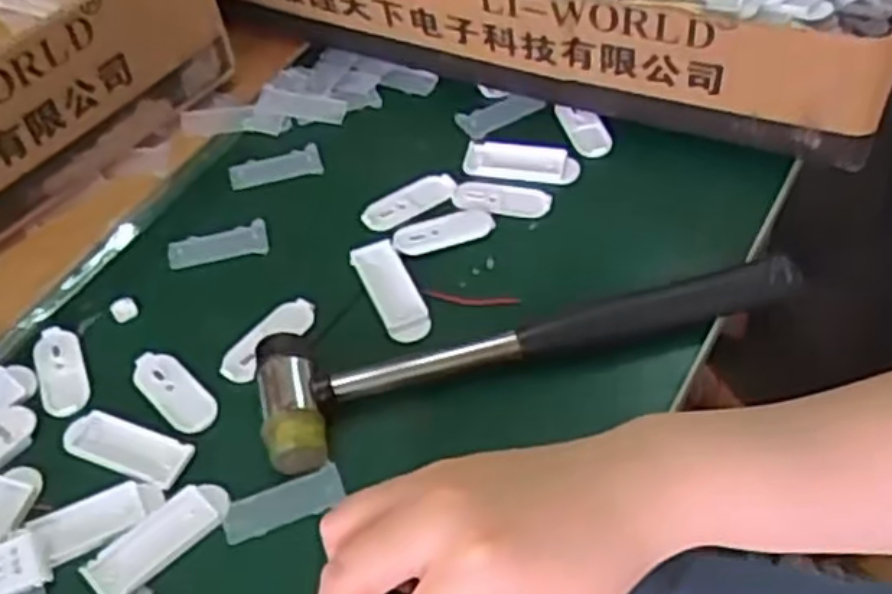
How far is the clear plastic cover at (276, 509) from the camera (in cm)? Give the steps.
Edge pixels: (222, 530), (342, 482)
Real size across the view ≈ 5.1 cm
Size in the image = √((342 - 222)² + (530 - 482)²) = 129 px
Focal length ≈ 920 px
Depth = focal length · real size / size in the image = 920 · 5.1 / 129 = 36.4 cm
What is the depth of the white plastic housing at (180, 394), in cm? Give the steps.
Edge pixels: (139, 355), (207, 429)
Real size across the view ≈ 4.4 cm
Size in the image = √((207 - 139)² + (429 - 355)²) = 100 px
Depth = focal length · real size / size in the image = 920 · 4.4 / 100 = 40.5 cm
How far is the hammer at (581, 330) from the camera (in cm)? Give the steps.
Edge pixels: (263, 447), (784, 258)
Real size across the view ≈ 23.8 cm
Size in the image = √((784 - 263)² + (447 - 258)²) = 554 px
Depth = focal length · real size / size in the image = 920 · 23.8 / 554 = 39.5 cm
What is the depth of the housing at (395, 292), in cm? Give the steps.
Edge pixels: (367, 243), (418, 341)
Real size across the view ≈ 5.1 cm
Size in the image = √((418 - 367)² + (341 - 243)²) = 110 px
Depth = focal length · real size / size in the image = 920 · 5.1 / 110 = 42.7 cm
